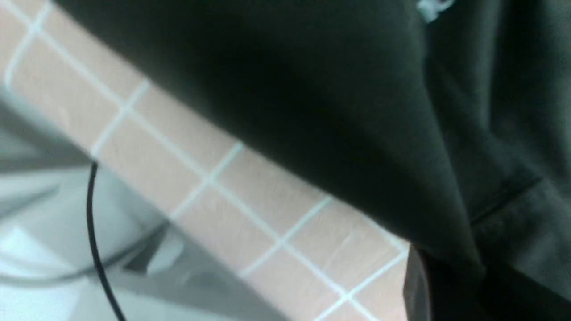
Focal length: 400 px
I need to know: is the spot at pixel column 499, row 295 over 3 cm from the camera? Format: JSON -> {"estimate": true}
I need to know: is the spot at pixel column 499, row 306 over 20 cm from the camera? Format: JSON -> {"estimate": false}
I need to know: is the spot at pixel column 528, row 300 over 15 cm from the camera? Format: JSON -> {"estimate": false}
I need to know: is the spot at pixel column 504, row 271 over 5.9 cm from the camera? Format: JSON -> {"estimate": true}
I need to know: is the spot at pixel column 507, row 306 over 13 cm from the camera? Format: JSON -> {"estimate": false}
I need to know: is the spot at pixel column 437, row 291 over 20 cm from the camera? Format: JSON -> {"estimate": false}
